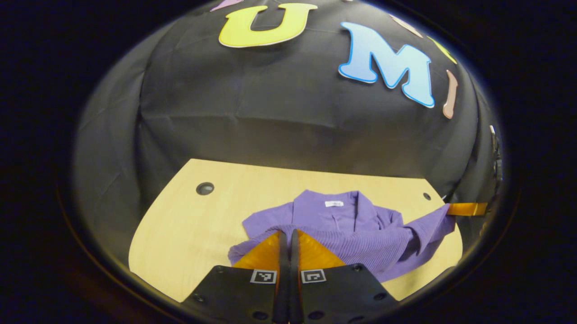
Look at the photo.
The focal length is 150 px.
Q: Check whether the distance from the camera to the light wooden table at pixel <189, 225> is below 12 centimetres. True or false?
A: False.
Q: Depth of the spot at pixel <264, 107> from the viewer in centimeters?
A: Maybe 38 centimetres.
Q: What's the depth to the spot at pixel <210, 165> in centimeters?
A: Looks like 49 centimetres.
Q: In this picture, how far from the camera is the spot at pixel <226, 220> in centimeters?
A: Maybe 30 centimetres.
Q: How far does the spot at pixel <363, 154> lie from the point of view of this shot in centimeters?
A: It's roughly 45 centimetres from the lens.
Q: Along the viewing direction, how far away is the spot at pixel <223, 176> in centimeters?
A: Looks like 44 centimetres.
